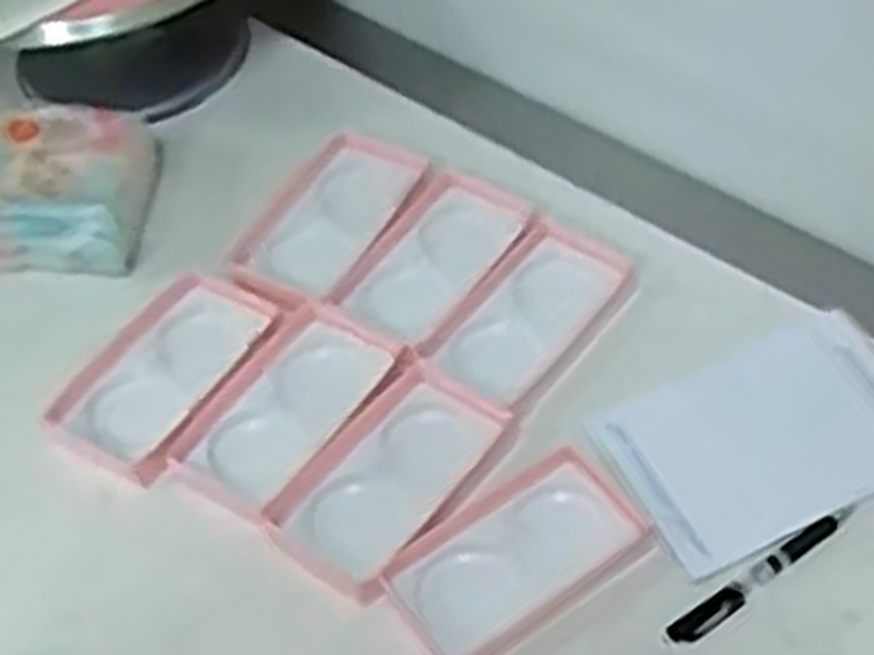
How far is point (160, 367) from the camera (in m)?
0.83
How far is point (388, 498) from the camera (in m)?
0.78
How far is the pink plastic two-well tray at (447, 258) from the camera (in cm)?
90.7
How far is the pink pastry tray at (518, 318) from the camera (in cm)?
87.5
